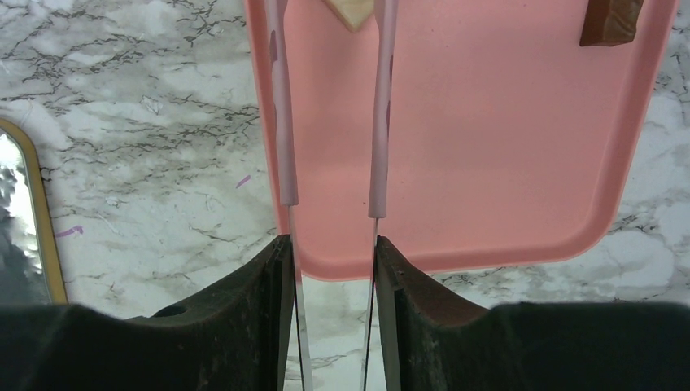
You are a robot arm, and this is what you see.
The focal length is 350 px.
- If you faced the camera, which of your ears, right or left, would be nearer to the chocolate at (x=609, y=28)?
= left
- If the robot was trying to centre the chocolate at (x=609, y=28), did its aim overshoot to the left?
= yes
